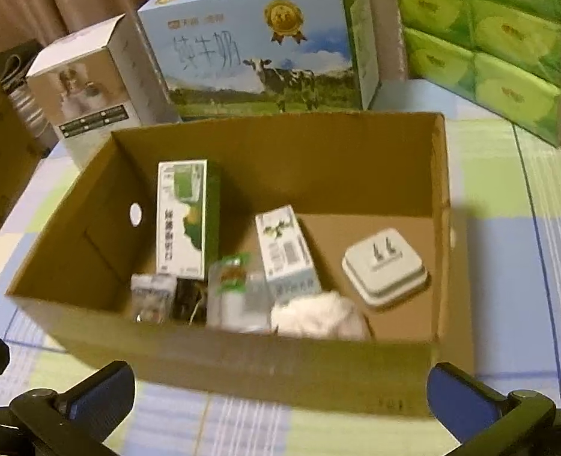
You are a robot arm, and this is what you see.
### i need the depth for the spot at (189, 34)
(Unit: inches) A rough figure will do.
Its depth is about 20 inches.

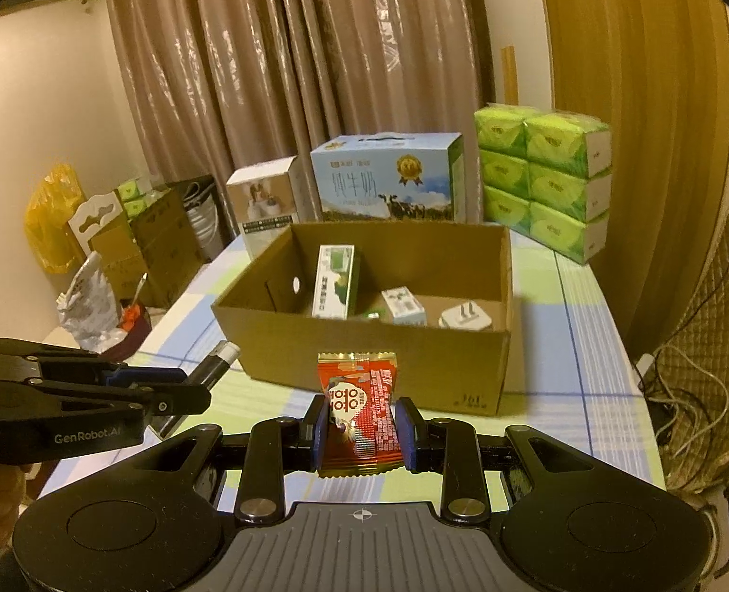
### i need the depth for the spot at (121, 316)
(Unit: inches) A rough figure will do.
Its depth is about 42 inches.

